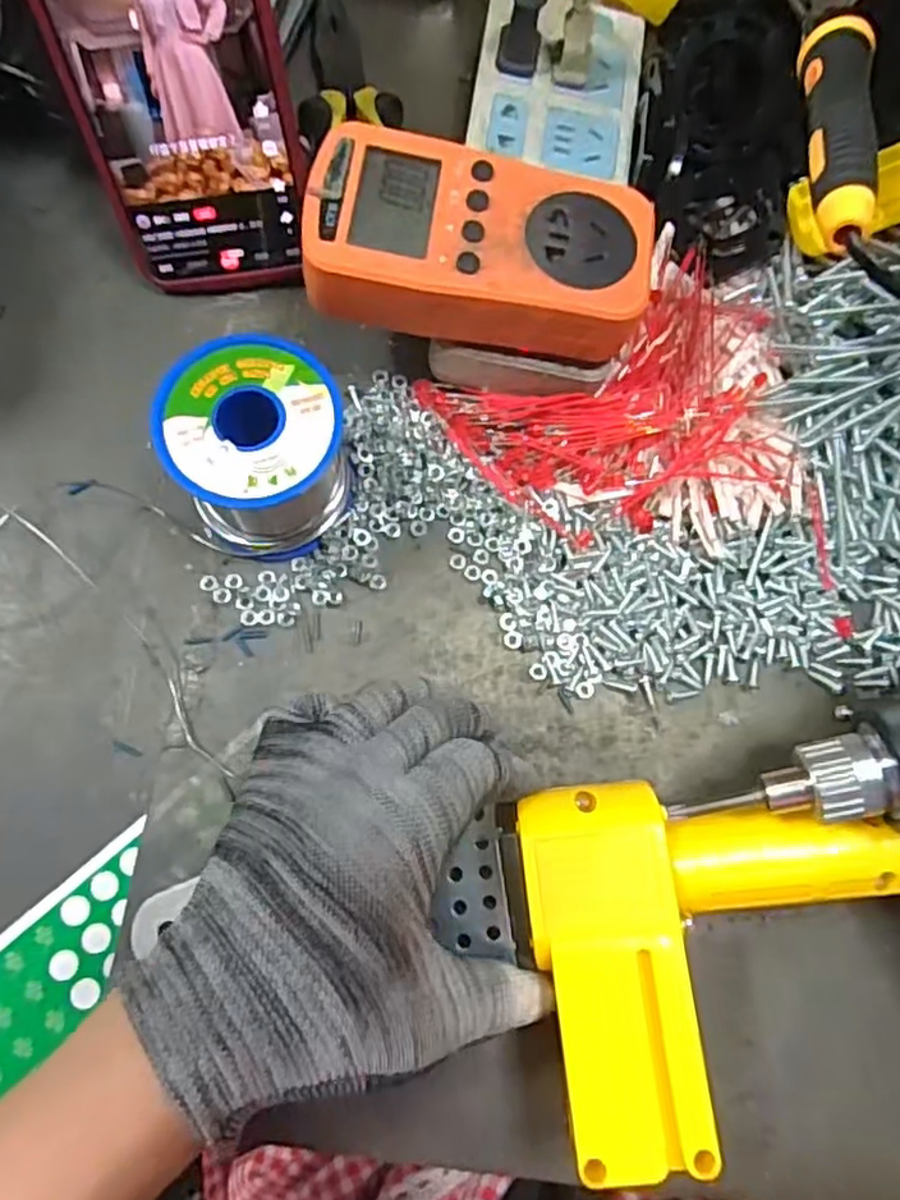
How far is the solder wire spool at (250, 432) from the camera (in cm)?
29.9
